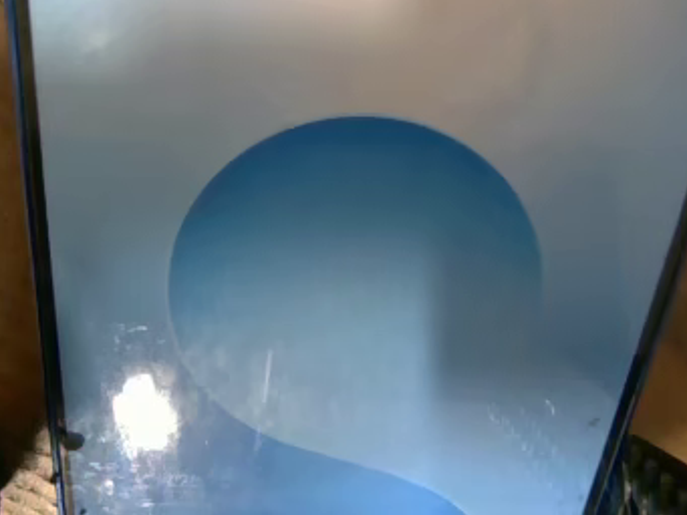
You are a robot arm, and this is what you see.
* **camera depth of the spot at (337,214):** 0.074 m
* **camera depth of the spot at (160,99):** 0.067 m
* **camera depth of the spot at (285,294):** 0.078 m
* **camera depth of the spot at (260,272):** 0.076 m
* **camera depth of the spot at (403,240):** 0.076 m
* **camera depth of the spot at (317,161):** 0.071 m
